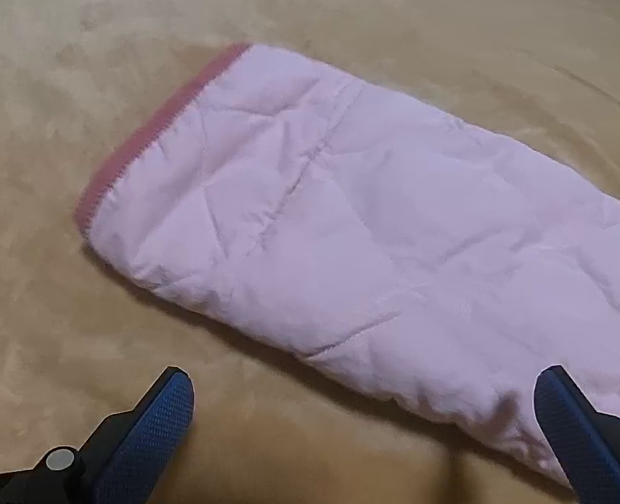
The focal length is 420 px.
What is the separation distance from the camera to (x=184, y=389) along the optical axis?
0.12 metres

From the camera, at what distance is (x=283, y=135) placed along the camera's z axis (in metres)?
0.19

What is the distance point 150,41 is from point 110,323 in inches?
8.36

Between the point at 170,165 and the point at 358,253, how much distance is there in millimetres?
87

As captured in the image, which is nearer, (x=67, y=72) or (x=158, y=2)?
(x=67, y=72)

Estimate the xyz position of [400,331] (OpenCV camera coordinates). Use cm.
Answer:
(3.0, 2.6, 13.5)

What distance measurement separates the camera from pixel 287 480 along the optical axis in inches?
5.24

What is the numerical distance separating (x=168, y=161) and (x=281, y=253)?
66mm

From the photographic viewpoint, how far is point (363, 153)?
0.18 metres

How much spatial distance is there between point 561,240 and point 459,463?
0.11 meters

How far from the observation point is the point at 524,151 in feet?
0.64

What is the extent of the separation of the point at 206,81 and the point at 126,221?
0.09 meters

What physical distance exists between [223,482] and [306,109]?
166 mm

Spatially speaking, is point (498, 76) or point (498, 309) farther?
point (498, 76)

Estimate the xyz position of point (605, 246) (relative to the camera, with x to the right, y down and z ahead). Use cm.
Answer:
(14.0, -0.3, 16.4)

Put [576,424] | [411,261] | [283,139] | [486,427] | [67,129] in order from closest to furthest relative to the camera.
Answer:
[576,424]
[486,427]
[411,261]
[283,139]
[67,129]

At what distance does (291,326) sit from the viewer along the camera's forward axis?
0.14 m

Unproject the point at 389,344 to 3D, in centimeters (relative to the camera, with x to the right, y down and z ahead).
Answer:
(2.6, 3.0, 13.4)

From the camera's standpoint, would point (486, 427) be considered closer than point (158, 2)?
Yes

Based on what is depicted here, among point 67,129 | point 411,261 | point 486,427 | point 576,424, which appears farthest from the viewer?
point 67,129

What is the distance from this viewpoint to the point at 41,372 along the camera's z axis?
14.4 cm

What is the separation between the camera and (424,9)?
1.098ft

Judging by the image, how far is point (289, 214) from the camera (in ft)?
0.54
